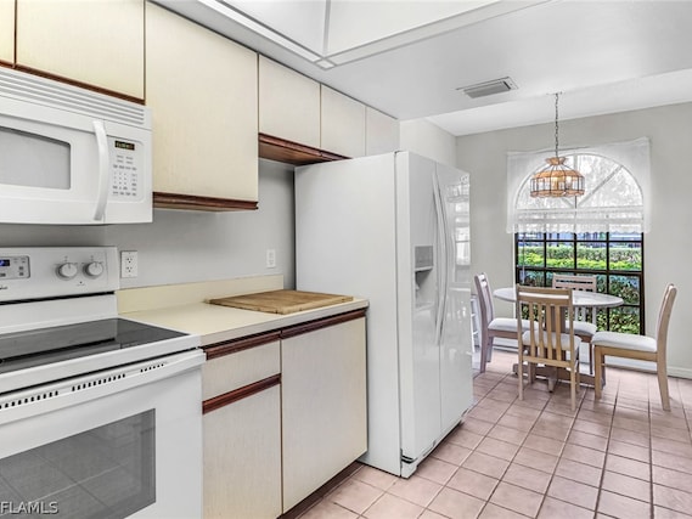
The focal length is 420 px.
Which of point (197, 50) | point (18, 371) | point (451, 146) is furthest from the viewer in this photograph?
point (451, 146)

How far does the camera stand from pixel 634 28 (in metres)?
1.80

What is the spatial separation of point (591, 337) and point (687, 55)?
228 centimetres

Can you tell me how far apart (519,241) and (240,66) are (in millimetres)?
3892

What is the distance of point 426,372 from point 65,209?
1827 millimetres

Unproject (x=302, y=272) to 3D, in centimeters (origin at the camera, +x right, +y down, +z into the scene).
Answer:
(-27, 8, 255)

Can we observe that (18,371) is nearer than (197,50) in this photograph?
Yes

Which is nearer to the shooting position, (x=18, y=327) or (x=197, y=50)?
(x=18, y=327)

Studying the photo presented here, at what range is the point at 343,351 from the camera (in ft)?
6.98

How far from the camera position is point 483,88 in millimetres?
2513

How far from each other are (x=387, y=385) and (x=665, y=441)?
188cm

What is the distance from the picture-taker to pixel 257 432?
5.55 feet

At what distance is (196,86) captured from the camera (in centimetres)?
175

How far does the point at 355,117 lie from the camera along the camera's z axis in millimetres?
2658

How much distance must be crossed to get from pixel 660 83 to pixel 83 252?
4187 mm

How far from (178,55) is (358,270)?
51.4 inches

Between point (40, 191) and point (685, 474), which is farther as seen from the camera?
point (685, 474)

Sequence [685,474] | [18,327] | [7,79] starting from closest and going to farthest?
1. [7,79]
2. [18,327]
3. [685,474]

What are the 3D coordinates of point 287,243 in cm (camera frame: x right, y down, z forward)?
(-36, -10, 263)

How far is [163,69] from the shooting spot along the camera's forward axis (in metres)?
1.65

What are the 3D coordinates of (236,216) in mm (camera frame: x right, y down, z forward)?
(-608, -238, 2341)

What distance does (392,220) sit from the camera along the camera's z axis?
2172mm

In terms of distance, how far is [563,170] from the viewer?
3.46 metres
